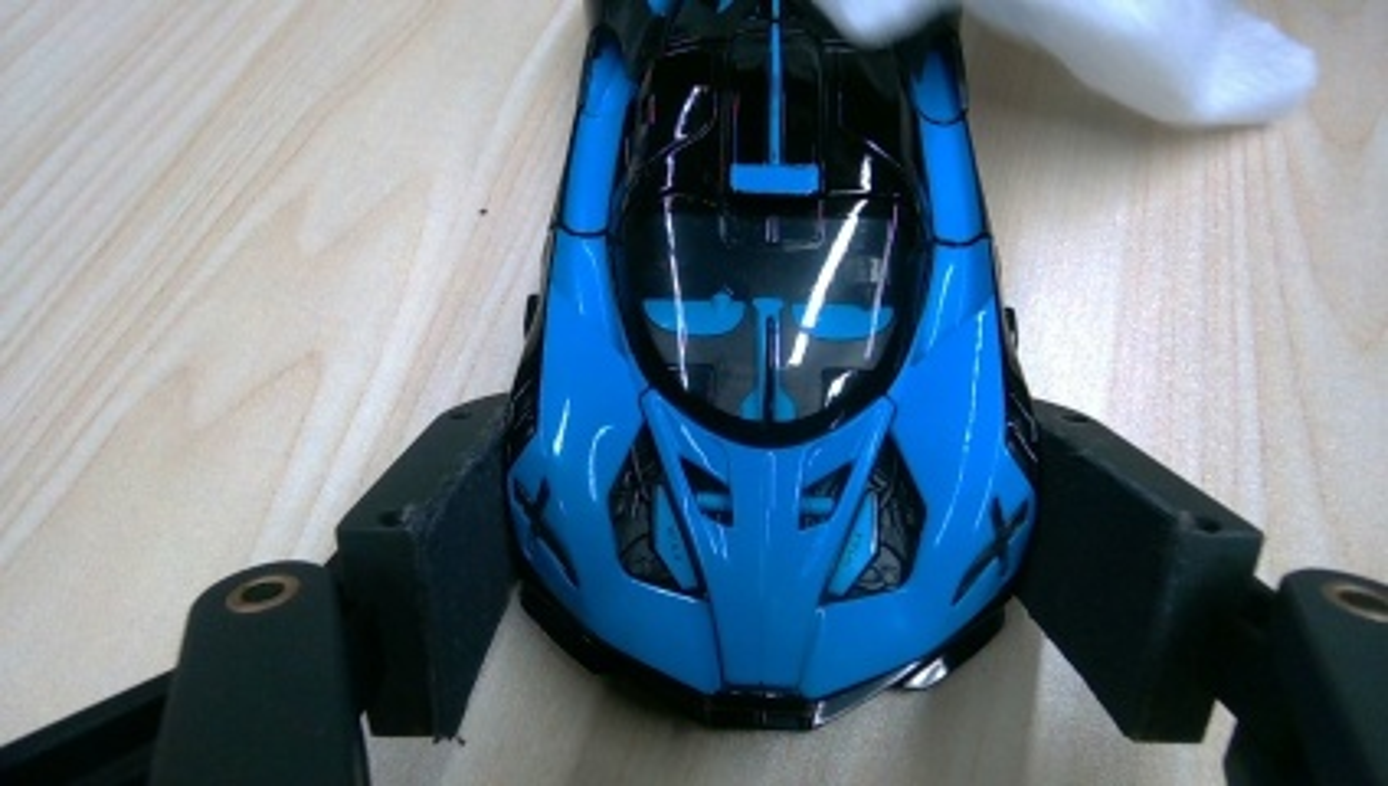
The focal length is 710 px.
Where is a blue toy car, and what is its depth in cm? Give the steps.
Position in the image: (774, 430)
Edge pixels: (522, 363), (1013, 363)
Apparent size = 1013 - 522 = 491 px
True size ≈ 5.9 cm
Distance from the camera = focal length * true size / apparent size = 710 * 5.9 / 491 = 8.5 cm
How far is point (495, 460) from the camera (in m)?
0.081
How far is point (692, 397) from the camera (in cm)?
8.3
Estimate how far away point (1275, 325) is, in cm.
11.8
